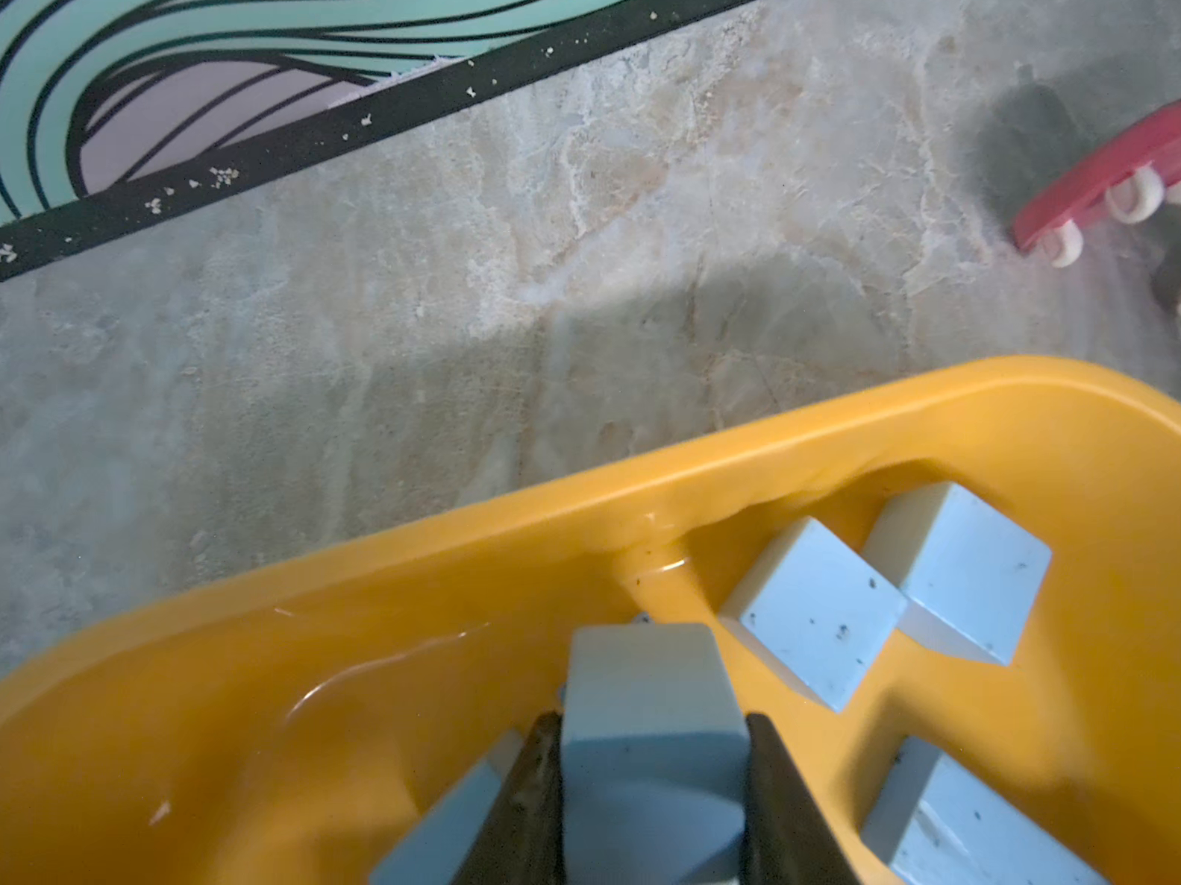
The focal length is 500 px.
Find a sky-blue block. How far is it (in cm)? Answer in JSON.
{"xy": [649, 678], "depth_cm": 9.3}
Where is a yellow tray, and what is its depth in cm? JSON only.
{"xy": [480, 547], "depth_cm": 8.9}
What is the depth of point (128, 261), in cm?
16.5
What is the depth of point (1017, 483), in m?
0.127
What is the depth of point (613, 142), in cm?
18.5
